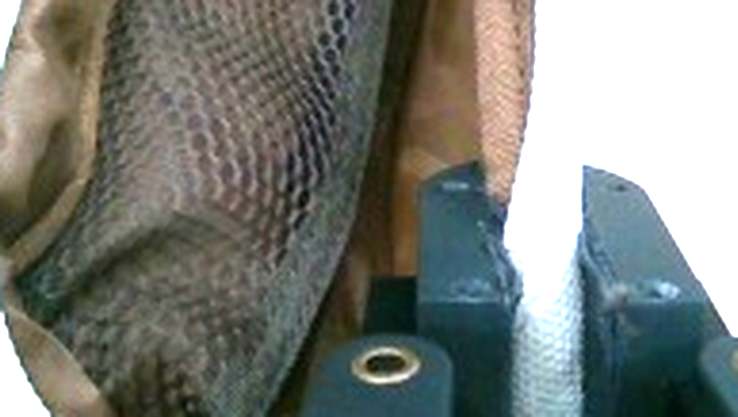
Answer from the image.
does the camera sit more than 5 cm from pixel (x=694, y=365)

yes

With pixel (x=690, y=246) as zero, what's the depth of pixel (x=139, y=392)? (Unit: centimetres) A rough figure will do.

-12 cm

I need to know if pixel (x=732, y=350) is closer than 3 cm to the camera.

no

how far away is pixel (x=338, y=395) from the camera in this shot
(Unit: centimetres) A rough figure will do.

7 cm

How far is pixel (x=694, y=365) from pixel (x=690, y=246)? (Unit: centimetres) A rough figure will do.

16 cm

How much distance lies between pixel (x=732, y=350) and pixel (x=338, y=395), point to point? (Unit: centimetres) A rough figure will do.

3 cm

